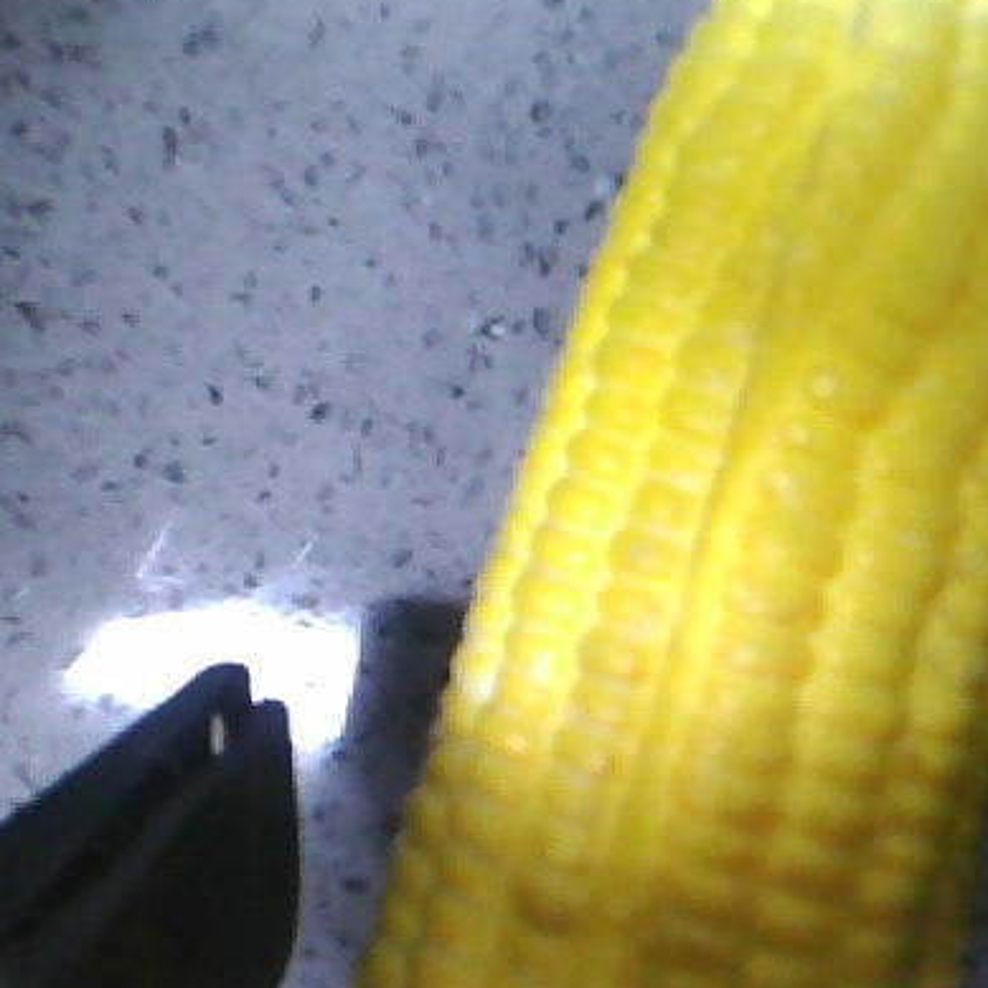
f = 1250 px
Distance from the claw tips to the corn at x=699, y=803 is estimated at 2.3 cm.
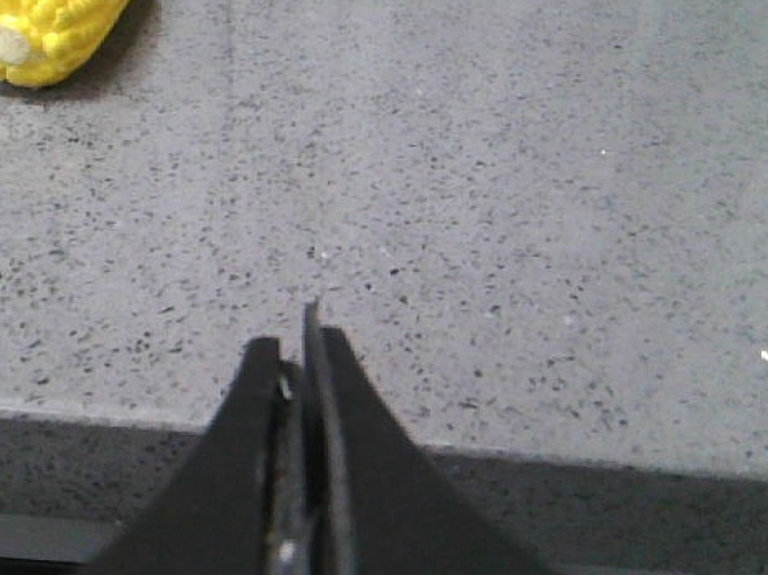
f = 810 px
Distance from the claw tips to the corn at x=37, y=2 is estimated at 20.1 cm.
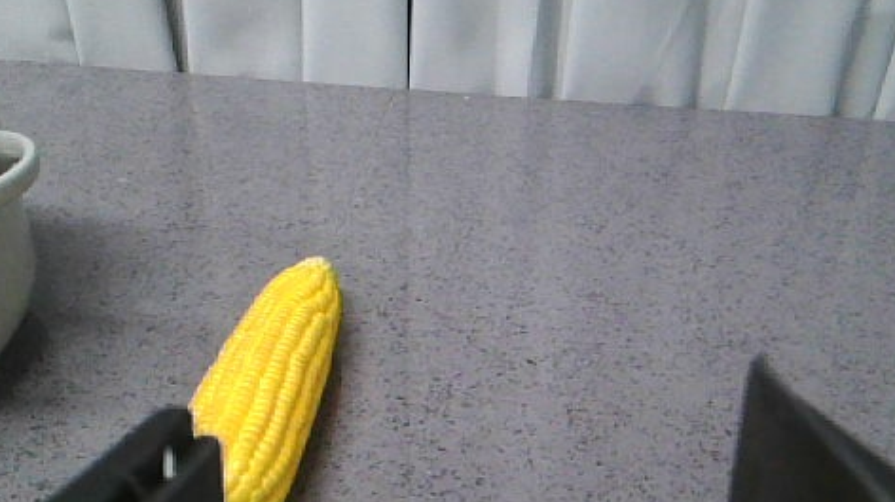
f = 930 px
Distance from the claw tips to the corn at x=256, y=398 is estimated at 27.6 cm.
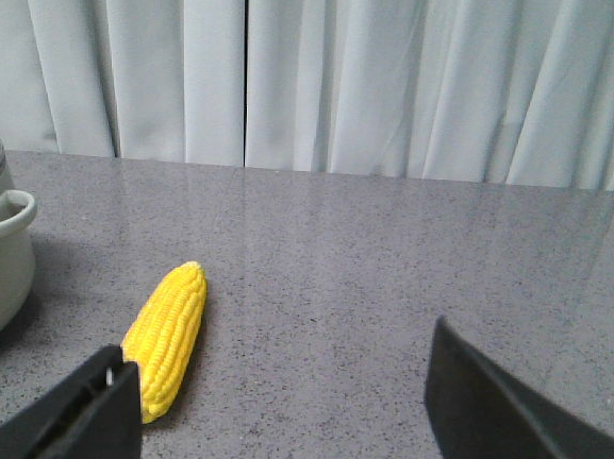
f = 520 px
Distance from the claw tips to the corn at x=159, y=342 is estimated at 27.4 cm.
